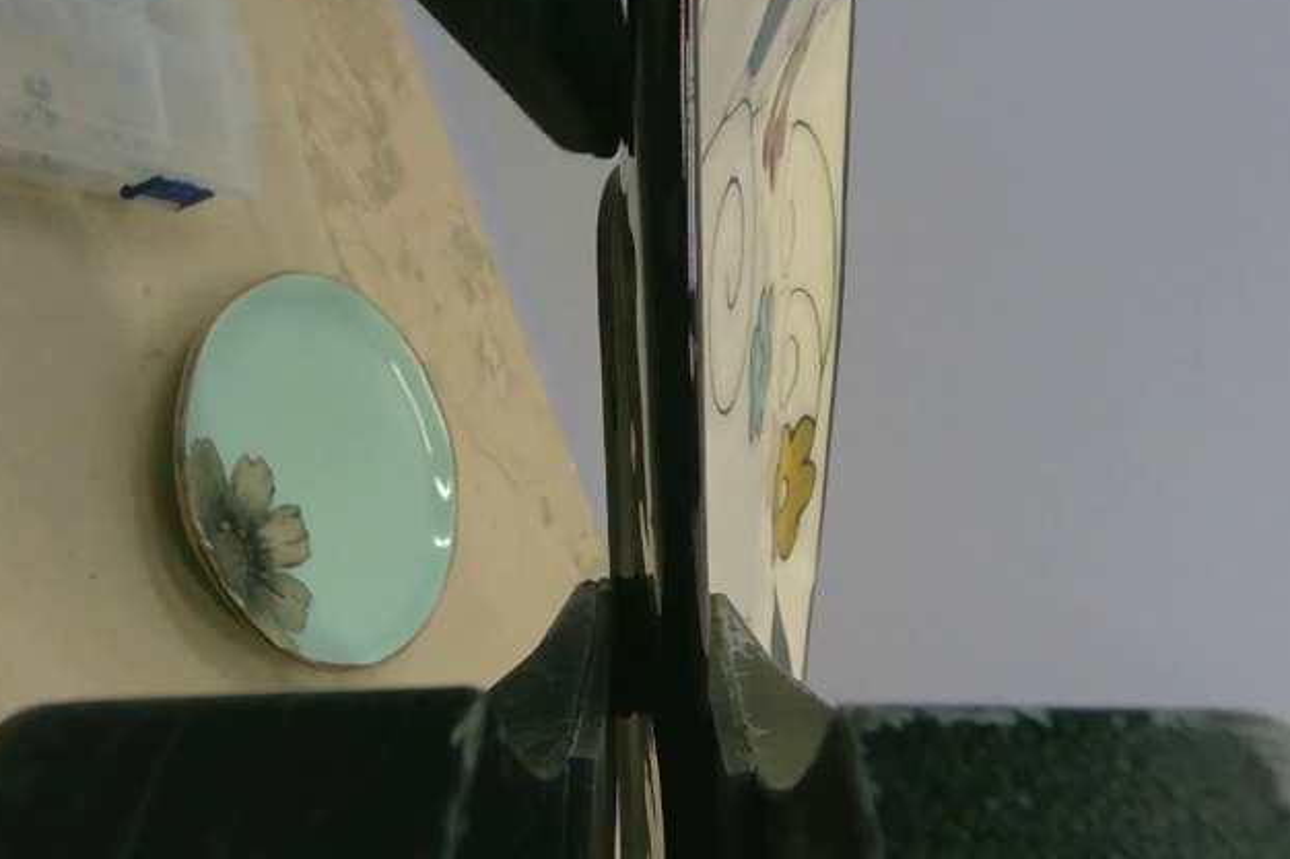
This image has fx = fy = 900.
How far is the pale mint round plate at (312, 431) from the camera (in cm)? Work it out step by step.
Real size: about 19.5 cm
Edge pixels: (317, 275), (317, 664)
Size in pixels = 664 - 275 = 389 px
Distance from the camera = focal length * real size / size in pixels = 900 * 19.5 / 389 = 45.1 cm
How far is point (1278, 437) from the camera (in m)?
0.64
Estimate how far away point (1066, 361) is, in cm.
65.2
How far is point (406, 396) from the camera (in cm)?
52.4
